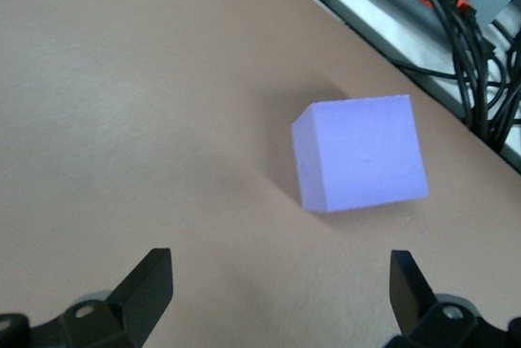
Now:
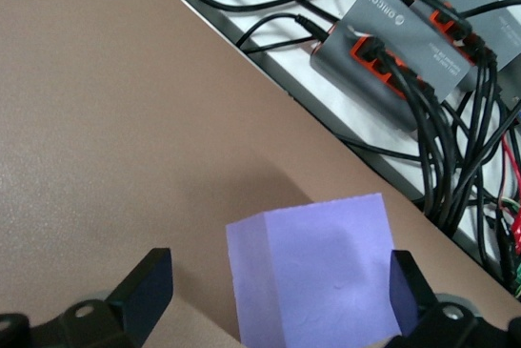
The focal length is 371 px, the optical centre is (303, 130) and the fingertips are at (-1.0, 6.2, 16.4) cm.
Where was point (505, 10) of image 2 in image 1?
out of view
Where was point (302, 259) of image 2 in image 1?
[339, 138]
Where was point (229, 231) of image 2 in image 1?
[293, 128]
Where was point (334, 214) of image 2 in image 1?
[367, 109]
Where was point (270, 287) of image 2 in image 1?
[316, 156]
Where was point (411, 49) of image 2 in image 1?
out of view
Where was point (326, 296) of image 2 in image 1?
[357, 165]
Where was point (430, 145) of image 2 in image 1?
[465, 64]
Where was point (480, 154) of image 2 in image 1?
out of view
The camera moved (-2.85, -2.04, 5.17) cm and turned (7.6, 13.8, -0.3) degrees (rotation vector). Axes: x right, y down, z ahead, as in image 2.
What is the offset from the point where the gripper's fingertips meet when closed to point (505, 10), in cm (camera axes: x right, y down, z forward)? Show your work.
Same point in image 1: out of view, so can't triangulate
Estimated depth ≈ 29.3 cm
Right of the camera ≈ 16.1 cm
Down from the camera ≈ -9.6 cm
From the fingertips = (right, down, depth) − fingertips = (16.1, -9.6, 29.3) − (-1.0, 6.2, 16.4) = (17.1, -15.8, 12.9) cm
Would closing now pinch that exact spot? no
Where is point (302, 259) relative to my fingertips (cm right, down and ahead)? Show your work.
Same point in image 1: (339, 138)
Lens distortion: small
Without the rotation = (339, 138) rotated by (-7.6, -13.8, 0.3) degrees = (249, 188)
Shift in y = 188 − 259 = -71 px
Pixels from centre = 188 − 130 = 58 px
Depth = (focal length × move down − pixels from centre × move ahead) / shift = (371 × (-2.04) − 58 × 5.17) / (-71) = (-756.84 − 299.86) / (-71) = -1056.7 / (-71) = 14.9 cm
Right of the camera = (x − centre x) × depth / focal length = (302 − 303) × 14.9 / 371 = 0.0 cm
Down from the camera = (y − centre y) × depth / focal length = (259 − 130) × 14.9 / 371 = 5.2 cm
From the fingertips = (right, down, depth) − fingertips = (0.0, 5.2, 14.9) − (-1.0, 6.2, 16.4) = (1.0, -1.0, -1.5) cm
Would closing now pinch that exact spot? maybe
